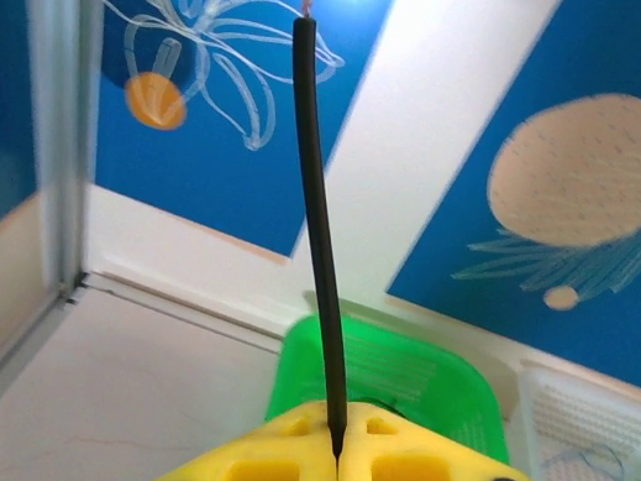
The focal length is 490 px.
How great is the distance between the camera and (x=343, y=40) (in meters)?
0.44

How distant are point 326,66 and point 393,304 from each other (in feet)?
0.99

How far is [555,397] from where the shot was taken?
629 mm

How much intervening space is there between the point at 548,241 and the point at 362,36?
0.29 meters

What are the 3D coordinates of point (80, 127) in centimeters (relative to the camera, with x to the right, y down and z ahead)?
(-25.3, -11.9, 51.9)

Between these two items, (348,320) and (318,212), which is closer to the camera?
(318,212)

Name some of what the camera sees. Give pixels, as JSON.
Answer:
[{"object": "black wire", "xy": [316, 225]}]

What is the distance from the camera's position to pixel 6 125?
0.45m

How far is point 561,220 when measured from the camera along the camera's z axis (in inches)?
19.83

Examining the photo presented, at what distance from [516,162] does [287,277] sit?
30.0 cm

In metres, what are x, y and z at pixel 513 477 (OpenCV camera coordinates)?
(0.026, 0.032, 0.063)

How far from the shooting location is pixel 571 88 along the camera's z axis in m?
0.43

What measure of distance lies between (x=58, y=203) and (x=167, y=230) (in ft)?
0.41

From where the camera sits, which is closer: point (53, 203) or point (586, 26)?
point (586, 26)

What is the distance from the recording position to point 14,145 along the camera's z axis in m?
0.47

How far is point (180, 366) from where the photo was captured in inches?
22.91

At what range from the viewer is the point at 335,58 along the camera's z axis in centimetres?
44.7
